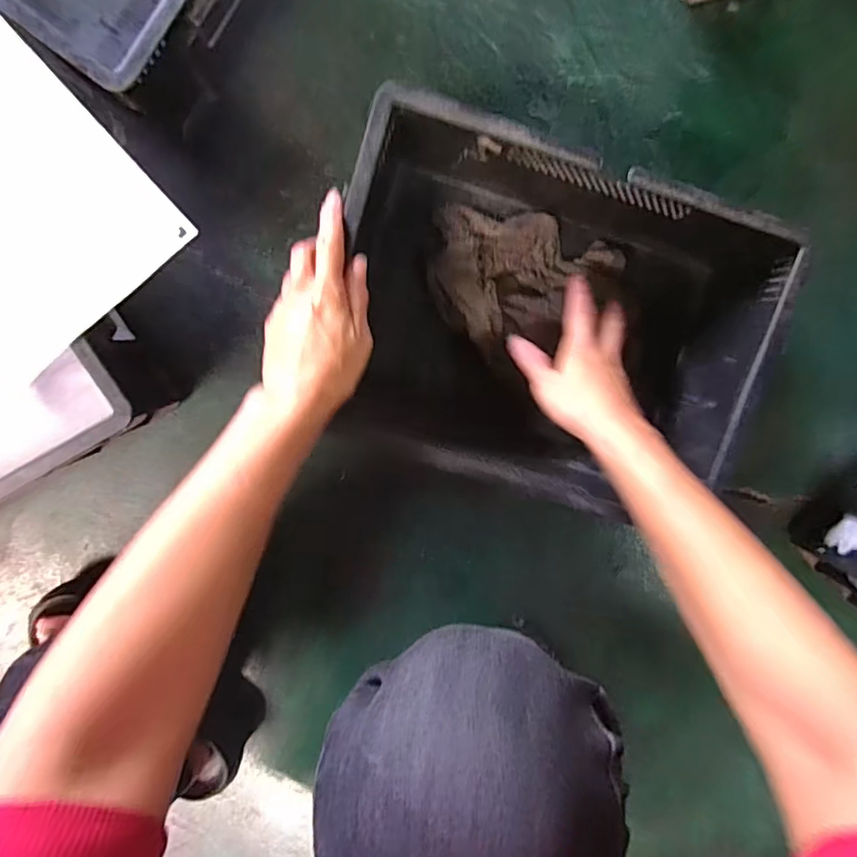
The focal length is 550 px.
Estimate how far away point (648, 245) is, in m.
0.390
